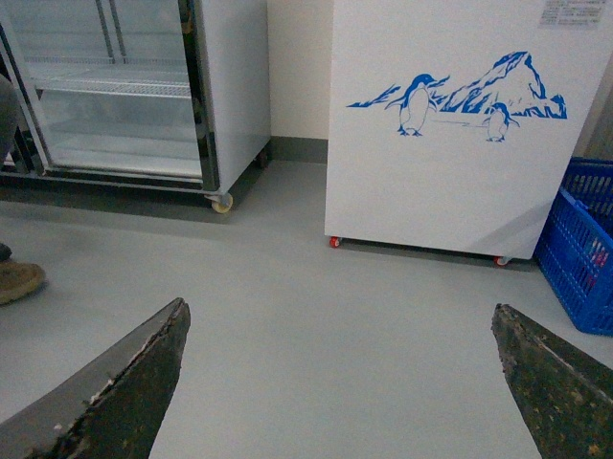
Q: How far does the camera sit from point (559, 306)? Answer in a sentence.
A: It's roughly 85.1 centimetres from the lens.
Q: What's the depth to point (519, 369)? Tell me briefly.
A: Close to 8.8 centimetres.
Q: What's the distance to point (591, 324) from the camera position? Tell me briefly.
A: 72.4 centimetres from the camera.
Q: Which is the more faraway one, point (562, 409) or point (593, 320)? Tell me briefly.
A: Point (593, 320), by depth.
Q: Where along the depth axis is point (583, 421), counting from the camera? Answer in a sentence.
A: The camera is 7.1 centimetres from point (583, 421).
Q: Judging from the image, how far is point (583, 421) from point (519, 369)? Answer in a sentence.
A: My estimate is 1.8 centimetres.
